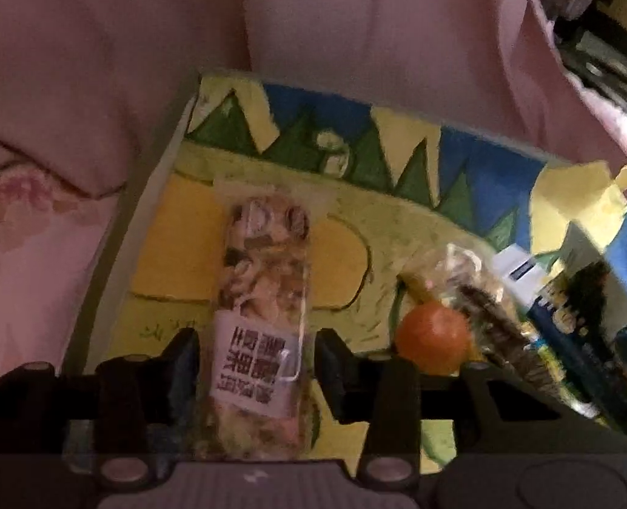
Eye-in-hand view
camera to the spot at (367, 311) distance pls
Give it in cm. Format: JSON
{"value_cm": 21.2}

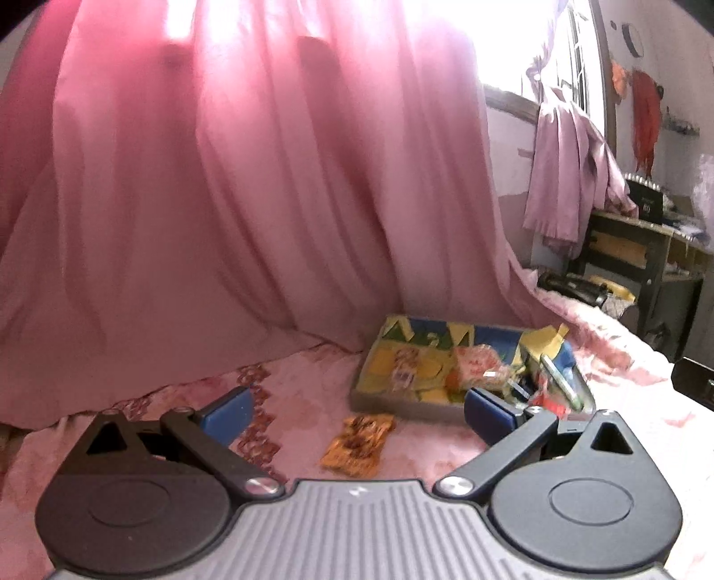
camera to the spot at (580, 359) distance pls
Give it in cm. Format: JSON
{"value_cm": 50.4}

